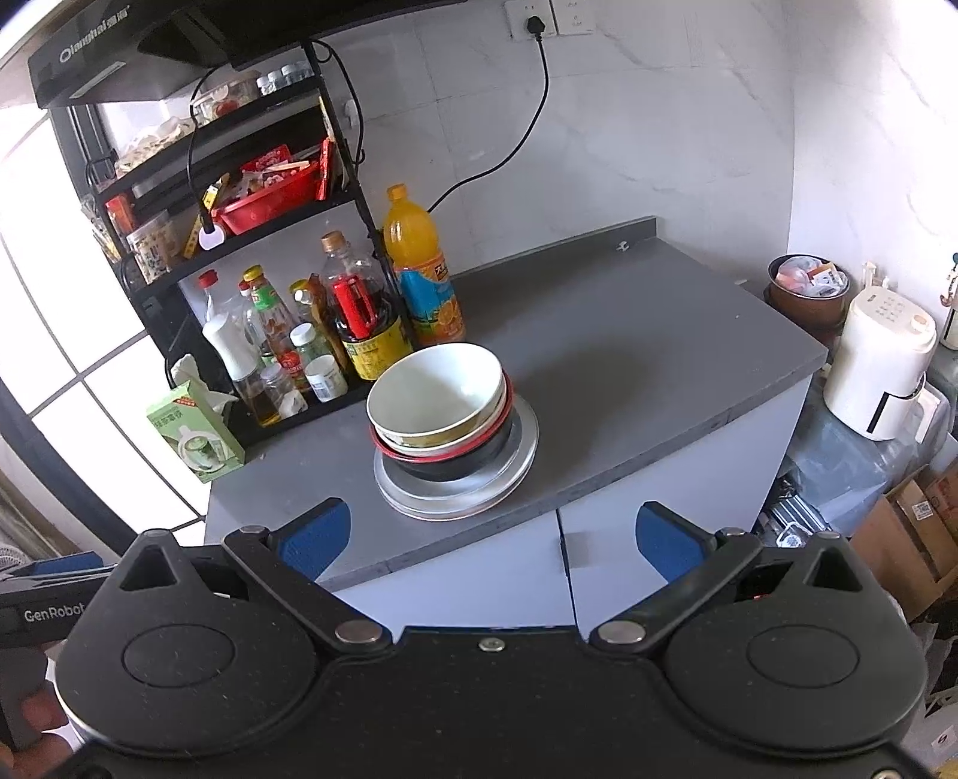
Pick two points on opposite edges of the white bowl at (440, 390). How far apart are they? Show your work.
Actual span ≈ 15.2 cm
Opposite edges: (373, 425), (500, 365)
Span in pixels = √((500 − 373)² + (425 − 365)²) = 140 px
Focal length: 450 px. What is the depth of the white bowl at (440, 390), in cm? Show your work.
Distance from the camera = focal length × actual span ÷ span in pixels = 450 × 15.2 ÷ 140 = 48.9 cm
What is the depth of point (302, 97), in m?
0.545
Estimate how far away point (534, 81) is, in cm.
65.7
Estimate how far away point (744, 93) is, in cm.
76.4
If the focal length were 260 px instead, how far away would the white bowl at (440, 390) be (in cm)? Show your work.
Distance from the camera = focal length × actual span ÷ span in pixels = 260 × 15.2 ÷ 140 = 28.2 cm
